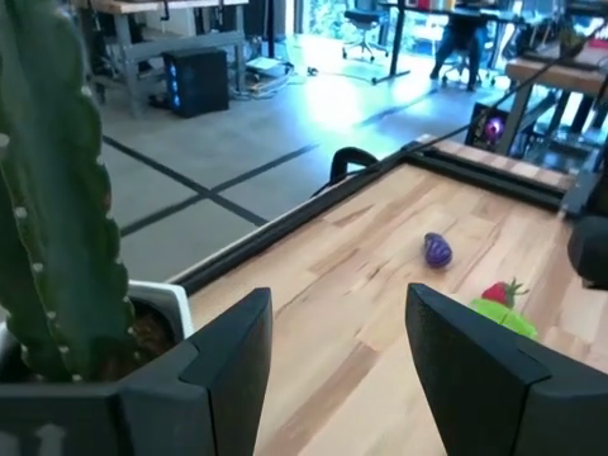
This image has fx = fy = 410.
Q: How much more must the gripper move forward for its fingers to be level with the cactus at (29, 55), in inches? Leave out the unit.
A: 3
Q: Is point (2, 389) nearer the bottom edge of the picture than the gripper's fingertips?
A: yes
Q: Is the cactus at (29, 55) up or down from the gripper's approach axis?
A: up
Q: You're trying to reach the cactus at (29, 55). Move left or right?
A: left
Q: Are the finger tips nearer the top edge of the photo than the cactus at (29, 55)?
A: no
